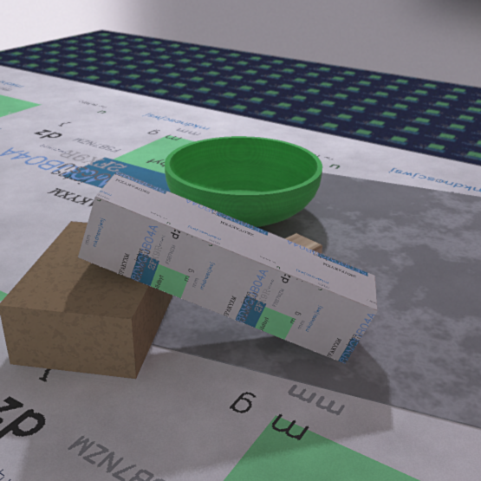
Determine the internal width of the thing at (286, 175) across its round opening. 5.2 in.
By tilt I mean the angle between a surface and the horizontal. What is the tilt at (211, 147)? 86°.
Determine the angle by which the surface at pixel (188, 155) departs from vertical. 6°.
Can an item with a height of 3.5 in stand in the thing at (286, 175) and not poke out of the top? No.
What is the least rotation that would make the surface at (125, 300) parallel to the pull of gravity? 90°.
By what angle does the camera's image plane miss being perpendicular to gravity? 61°.
